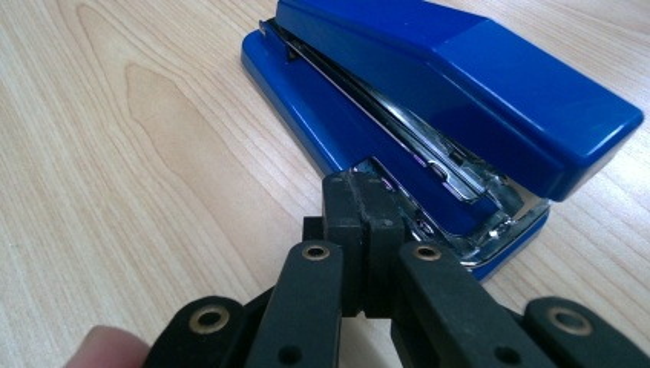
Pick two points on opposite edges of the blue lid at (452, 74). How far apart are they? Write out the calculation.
Physical size ≈ 3.1 cm
Endpoints: (424, 119), (487, 19)
Apparent size = √((487 - 424)² + (119 - 19)²) = 118 px
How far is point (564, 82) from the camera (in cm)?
7.6
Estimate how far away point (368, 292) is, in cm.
7.7
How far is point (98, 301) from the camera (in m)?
0.10
